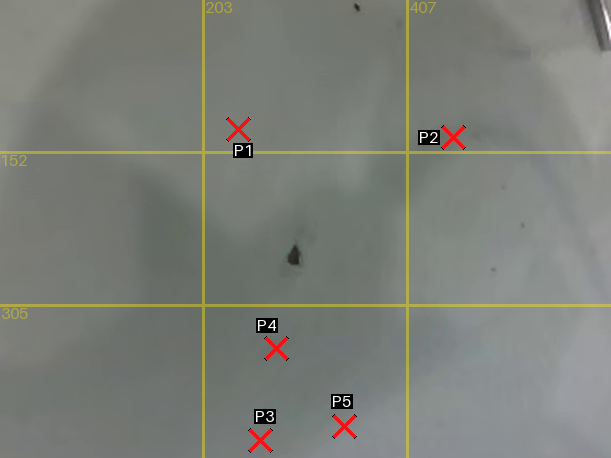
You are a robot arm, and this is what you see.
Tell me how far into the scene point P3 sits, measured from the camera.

About 23.6cm.

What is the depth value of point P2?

28.2cm or so.

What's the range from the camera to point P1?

I'd estimate 23.8cm.

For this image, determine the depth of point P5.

Maybe 25.1cm.

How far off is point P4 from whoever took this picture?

I'd say 24.0cm.

